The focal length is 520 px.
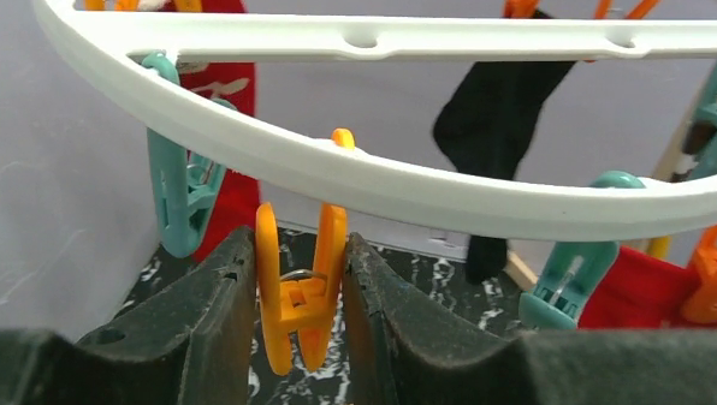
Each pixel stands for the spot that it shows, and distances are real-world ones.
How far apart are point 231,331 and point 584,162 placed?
2.019 feet

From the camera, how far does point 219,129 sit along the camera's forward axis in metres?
0.116

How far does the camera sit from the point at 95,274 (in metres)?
0.576

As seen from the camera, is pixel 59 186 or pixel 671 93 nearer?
pixel 59 186

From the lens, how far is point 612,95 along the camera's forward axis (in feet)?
1.894

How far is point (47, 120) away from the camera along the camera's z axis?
0.449 metres

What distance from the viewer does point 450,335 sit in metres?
0.078

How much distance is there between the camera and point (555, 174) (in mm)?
647

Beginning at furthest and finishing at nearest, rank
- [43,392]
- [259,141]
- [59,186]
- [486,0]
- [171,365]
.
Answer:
1. [486,0]
2. [59,186]
3. [259,141]
4. [171,365]
5. [43,392]

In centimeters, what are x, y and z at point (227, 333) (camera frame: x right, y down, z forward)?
(-2.2, 2.1, 8.5)

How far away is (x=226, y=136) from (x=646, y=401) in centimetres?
9.9

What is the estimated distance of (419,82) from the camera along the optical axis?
604mm

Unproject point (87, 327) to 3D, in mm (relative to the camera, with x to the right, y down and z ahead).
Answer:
(-313, 145, 576)

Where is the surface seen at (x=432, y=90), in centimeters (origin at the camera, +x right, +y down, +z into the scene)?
(8.4, -13.0, 60.8)

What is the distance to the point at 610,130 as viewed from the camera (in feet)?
1.972

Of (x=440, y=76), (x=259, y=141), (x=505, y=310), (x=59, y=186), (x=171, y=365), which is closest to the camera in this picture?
(x=171, y=365)

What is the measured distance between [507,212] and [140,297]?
58.8cm

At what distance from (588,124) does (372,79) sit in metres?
0.247

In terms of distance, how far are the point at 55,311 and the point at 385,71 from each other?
0.446m

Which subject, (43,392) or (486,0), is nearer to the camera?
(43,392)

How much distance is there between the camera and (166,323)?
80 millimetres

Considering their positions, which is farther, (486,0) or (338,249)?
(486,0)
